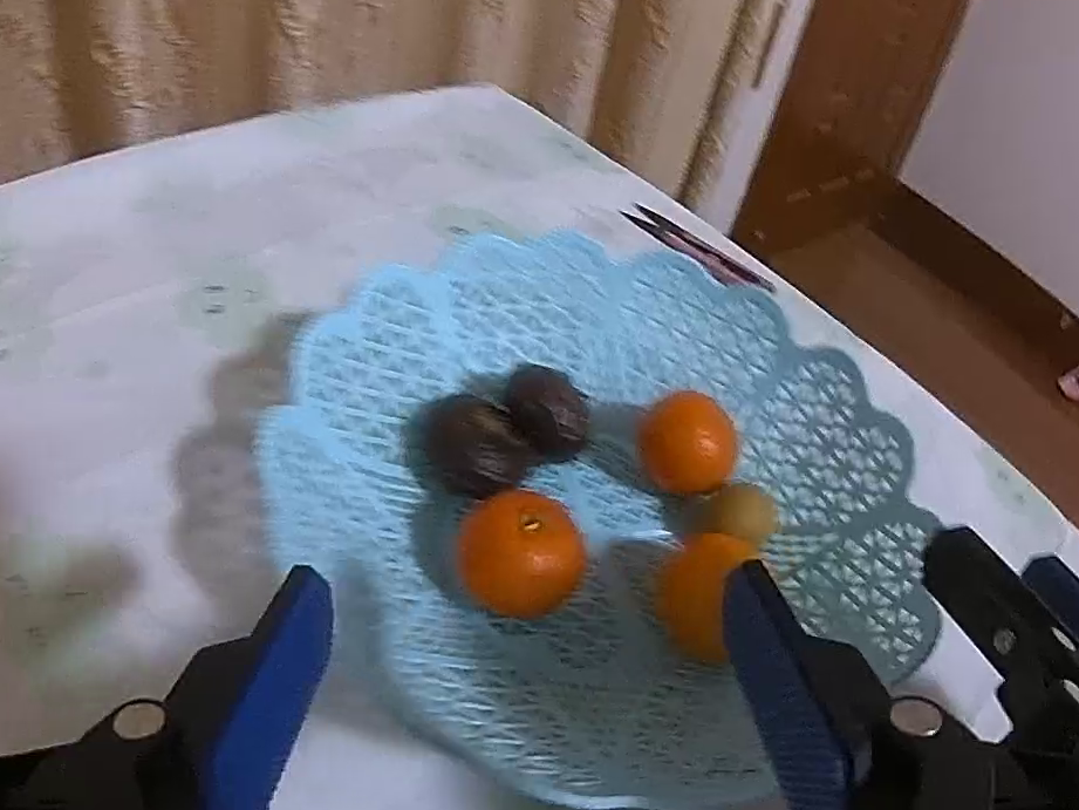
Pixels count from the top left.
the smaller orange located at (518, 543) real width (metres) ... 0.04
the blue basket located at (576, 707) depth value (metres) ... 0.20
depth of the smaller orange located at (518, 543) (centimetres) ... 20
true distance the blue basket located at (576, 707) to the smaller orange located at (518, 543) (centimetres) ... 5
